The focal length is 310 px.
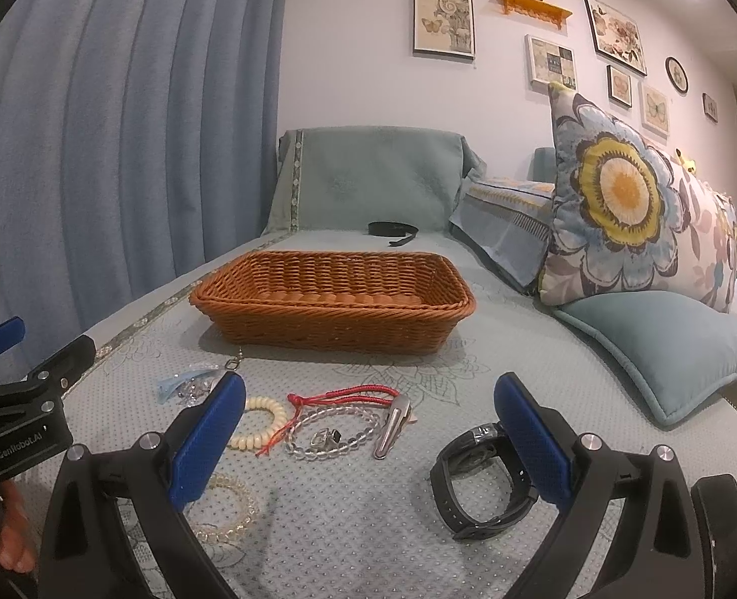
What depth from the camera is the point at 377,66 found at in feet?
3.712

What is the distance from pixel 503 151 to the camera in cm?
124.0

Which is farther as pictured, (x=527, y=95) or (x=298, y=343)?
(x=527, y=95)

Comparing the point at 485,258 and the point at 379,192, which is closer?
the point at 485,258

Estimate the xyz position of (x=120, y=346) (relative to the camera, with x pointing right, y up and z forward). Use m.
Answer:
(-0.312, -0.061, 0.292)

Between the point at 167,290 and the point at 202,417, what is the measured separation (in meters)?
0.545

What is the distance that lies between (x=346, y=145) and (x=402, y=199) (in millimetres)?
325

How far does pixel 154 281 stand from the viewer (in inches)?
24.93

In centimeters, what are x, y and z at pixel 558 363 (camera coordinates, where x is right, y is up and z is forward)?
(21.4, -7.4, 29.8)

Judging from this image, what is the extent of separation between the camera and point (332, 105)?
1.210m

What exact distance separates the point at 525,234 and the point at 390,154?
2.525ft

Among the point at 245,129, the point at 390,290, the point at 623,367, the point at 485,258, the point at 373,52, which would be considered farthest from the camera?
the point at 373,52

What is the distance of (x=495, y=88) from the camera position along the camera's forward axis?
1.126 meters

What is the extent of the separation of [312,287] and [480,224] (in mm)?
643

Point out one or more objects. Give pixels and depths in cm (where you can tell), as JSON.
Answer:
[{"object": "cream coil bracelet", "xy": [259, 423]}, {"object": "silver hair clip", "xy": [392, 426], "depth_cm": 20.5}, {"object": "black band", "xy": [394, 231]}, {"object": "teal cushion", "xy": [674, 348]}, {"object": "red cord", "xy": [344, 398]}, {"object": "clear bead bracelet", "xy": [331, 436]}]

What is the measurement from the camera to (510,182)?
0.835 meters

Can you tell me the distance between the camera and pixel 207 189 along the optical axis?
80.0 cm

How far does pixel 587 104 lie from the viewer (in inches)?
12.96
